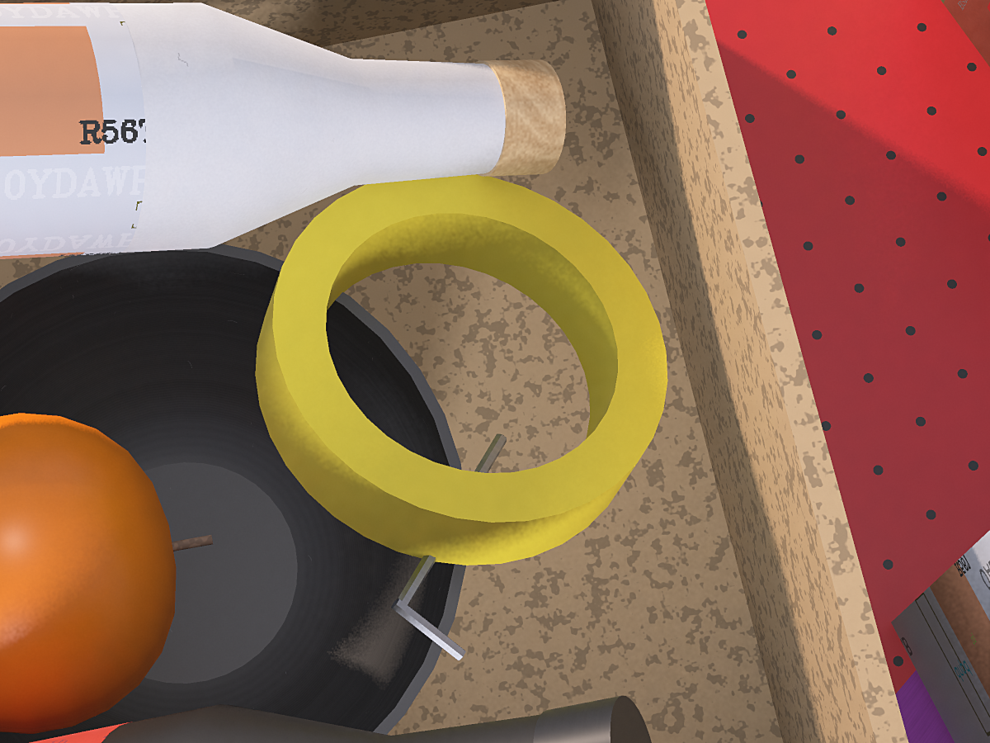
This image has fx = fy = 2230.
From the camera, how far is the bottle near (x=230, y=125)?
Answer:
52.0 cm.
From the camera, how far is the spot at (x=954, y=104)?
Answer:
67.0 cm.
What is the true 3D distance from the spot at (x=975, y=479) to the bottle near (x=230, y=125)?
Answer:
24.7 cm.
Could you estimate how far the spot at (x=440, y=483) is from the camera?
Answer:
53.6 cm.
